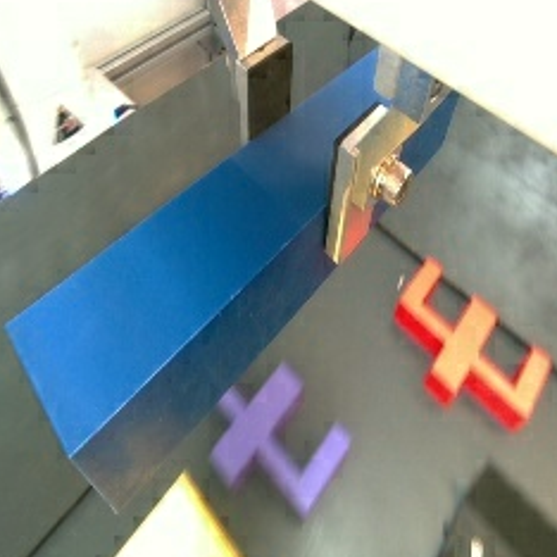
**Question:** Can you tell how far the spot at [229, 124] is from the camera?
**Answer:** 440mm

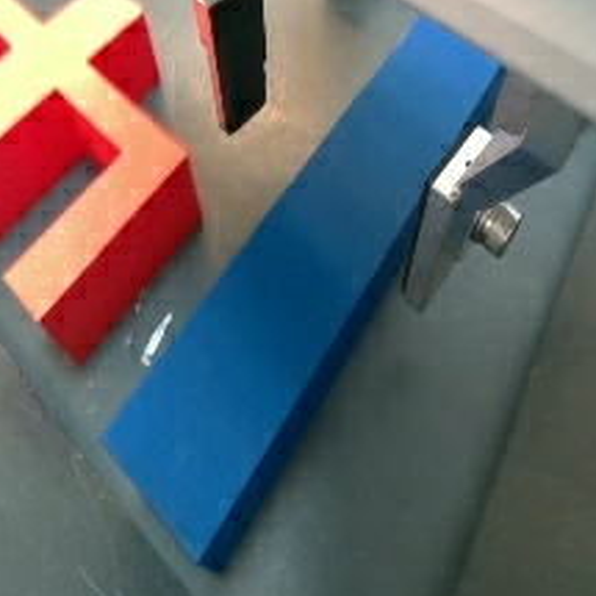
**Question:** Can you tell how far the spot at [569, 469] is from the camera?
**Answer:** 124mm

